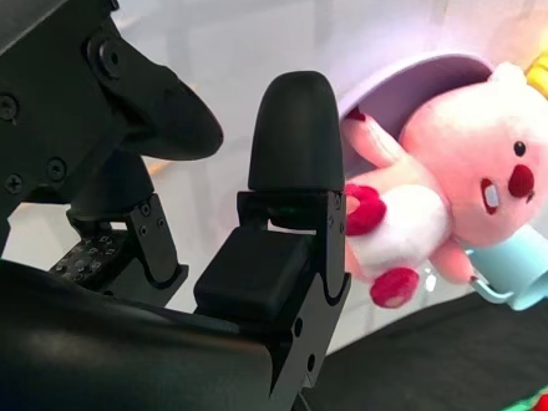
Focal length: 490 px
the spot at pixel x=278, y=145 or the doll at x=455, y=186 in front	spot at pixel x=278, y=145
estimated depth of the spot at pixel x=74, y=151 (cm)	8.2
the spot at pixel x=397, y=282 range from camera (cm)	32.1
depth of the spot at pixel x=228, y=72 (cm)	28.9
